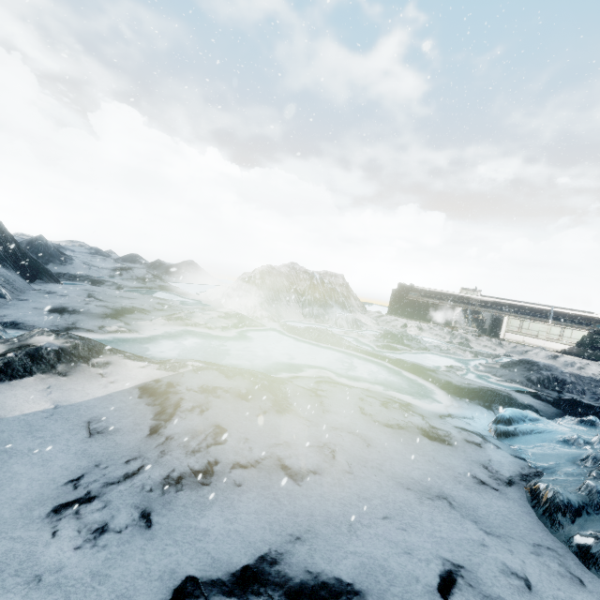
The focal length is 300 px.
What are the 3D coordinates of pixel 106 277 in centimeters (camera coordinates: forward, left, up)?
(4041, 2607, 309)

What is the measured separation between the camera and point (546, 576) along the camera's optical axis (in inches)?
218

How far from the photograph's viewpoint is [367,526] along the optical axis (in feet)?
19.6

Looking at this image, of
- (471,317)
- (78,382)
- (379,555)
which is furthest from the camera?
(471,317)

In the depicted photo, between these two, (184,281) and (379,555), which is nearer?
(379,555)

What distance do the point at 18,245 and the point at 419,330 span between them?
132 feet

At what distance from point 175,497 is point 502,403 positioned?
48.1 ft

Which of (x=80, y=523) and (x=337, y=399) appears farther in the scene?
(x=337, y=399)

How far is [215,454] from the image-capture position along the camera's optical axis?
282 inches

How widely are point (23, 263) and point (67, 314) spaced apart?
1273 centimetres

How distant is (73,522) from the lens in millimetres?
4949

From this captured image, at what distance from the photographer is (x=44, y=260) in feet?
119

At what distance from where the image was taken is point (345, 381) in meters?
15.2

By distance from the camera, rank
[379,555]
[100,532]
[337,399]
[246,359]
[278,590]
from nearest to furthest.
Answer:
[278,590] → [100,532] → [379,555] → [337,399] → [246,359]

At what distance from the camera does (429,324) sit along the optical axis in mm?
39219

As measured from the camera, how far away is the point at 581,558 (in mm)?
6059

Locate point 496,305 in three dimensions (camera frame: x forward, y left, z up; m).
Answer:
(37.53, -24.57, -0.65)

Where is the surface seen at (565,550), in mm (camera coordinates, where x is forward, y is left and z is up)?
(6277, -5561, -5247)

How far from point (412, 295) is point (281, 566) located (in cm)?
4112

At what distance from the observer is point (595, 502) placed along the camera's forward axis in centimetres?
656

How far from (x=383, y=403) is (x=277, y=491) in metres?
6.67

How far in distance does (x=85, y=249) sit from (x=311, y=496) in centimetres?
9052

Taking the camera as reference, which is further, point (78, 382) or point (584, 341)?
point (584, 341)
